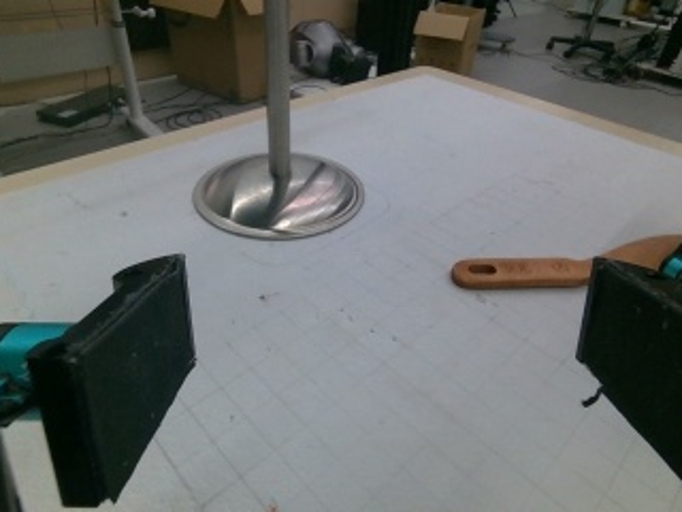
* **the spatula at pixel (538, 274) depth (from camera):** 327 millimetres
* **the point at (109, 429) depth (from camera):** 65 millimetres
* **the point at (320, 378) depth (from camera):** 257 millimetres
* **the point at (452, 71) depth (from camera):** 2541 millimetres
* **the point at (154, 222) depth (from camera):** 367 millimetres
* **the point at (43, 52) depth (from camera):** 1636 millimetres
